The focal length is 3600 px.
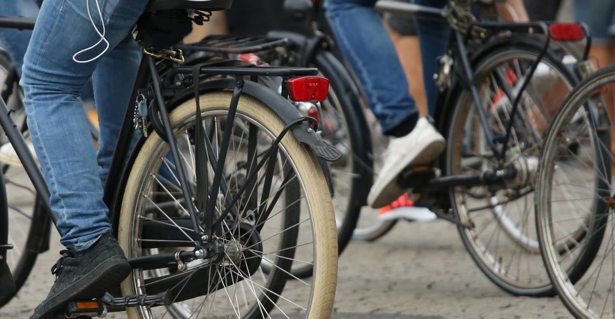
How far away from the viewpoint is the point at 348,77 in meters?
13.5

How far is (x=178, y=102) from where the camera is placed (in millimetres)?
9026

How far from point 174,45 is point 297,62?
4190 mm

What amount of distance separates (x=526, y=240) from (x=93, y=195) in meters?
4.48

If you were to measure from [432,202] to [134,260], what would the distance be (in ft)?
13.6

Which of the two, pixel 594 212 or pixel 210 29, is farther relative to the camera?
pixel 210 29

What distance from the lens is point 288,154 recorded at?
8540 mm

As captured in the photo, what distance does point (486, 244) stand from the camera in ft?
43.7

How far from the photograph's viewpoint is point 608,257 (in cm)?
1151

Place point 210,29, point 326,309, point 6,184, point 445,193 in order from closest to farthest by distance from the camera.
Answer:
1. point 326,309
2. point 6,184
3. point 445,193
4. point 210,29

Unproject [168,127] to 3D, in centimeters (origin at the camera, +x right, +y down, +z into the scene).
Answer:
(-35, -8, 894)

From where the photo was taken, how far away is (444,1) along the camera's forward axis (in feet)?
43.8

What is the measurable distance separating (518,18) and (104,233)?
5.68 meters

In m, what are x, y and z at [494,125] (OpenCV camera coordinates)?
(0.66, -0.12, 12.72)

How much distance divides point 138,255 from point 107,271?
38cm

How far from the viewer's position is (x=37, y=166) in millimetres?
9722

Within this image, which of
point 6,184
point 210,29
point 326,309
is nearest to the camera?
point 326,309

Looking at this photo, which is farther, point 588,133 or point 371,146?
point 371,146

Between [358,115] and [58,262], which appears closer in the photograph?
[58,262]

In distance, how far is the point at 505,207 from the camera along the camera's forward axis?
534 inches

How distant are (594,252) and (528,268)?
73.4 inches

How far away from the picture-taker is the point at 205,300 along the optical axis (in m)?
9.46

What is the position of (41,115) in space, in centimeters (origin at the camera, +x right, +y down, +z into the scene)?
(-68, -11, 921)
